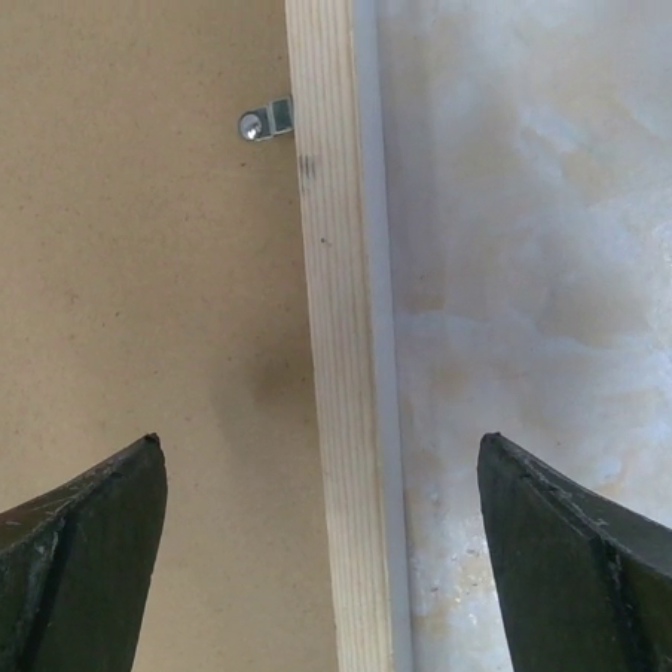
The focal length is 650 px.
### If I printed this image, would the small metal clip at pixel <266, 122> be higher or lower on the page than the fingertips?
The small metal clip at pixel <266, 122> is higher in the image.

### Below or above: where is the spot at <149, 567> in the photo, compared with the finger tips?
The spot at <149, 567> appears below the finger tips in the photo.

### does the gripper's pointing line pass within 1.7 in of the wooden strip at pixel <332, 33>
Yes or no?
no

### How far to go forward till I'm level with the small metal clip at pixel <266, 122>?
7.1 cm forward.

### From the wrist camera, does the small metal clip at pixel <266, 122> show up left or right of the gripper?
For the small metal clip at pixel <266, 122>, it's left.

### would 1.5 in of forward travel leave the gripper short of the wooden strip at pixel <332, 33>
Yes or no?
yes

